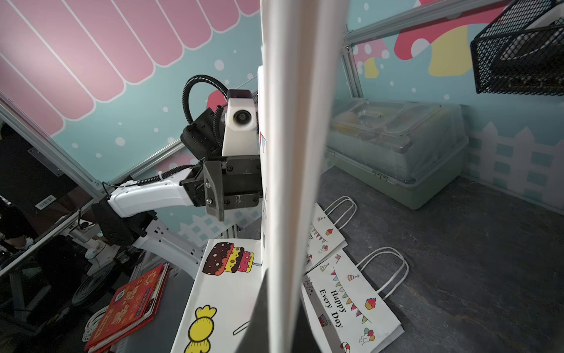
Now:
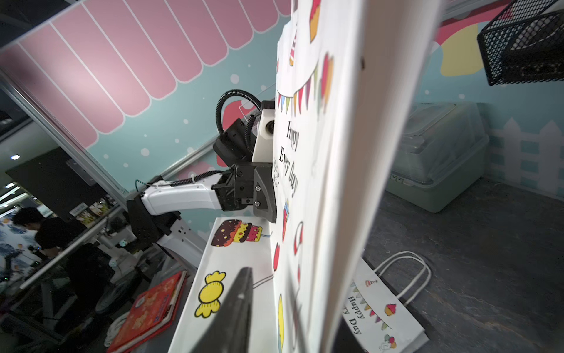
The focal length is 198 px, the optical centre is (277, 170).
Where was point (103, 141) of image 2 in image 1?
[71, 129]
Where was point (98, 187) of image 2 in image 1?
[67, 178]
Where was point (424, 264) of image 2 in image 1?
[403, 259]
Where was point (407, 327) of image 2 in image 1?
[385, 321]
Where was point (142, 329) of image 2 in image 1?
[122, 323]
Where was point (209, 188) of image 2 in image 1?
moved
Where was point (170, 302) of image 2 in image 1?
[152, 296]
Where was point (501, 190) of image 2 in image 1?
[476, 189]
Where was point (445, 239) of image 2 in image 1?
[423, 236]
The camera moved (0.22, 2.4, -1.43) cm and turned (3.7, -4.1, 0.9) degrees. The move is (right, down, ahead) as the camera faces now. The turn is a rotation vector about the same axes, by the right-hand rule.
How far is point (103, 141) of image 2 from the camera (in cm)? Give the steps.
In image 1: (71, 129)
Lens distortion: small
Without the rotation = (71, 129) rotated by (-3.7, 4.1, -0.9) degrees = (100, 147)
Parallax in y = 147 − 141 = 6 px, too small to triangulate
Estimated depth ≈ 68.3 cm
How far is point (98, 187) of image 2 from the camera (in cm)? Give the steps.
In image 1: (67, 178)
Lens distortion: small
Without the rotation = (67, 178) rotated by (-3.7, 4.1, -0.9) degrees = (94, 193)
Parallax in y = 193 − 187 = 6 px, too small to triangulate
Estimated depth ≈ 80.6 cm
